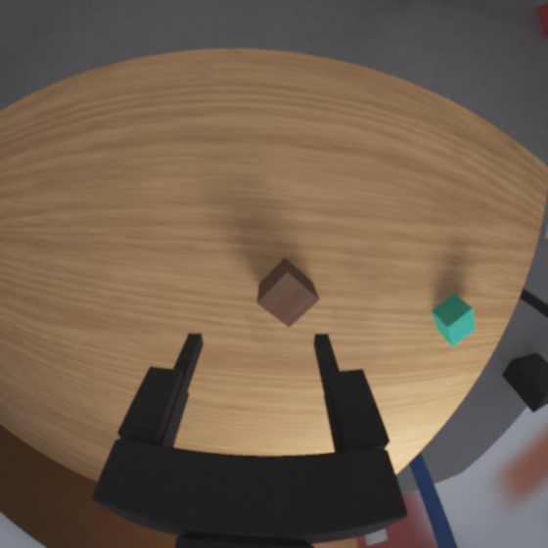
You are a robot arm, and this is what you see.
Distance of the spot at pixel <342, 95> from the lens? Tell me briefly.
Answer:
About 0.17 metres.
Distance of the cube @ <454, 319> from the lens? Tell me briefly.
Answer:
About 0.22 metres.
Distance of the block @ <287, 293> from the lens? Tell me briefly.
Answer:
About 0.20 metres.
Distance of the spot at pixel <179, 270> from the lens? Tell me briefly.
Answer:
About 0.23 metres.
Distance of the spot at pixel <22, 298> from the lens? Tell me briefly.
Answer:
About 0.25 metres.
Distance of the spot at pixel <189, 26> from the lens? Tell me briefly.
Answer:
About 0.69 metres.
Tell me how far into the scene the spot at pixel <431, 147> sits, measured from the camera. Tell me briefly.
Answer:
Looks like 0.19 metres.
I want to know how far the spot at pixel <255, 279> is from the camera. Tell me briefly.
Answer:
It's roughly 0.24 metres from the lens.
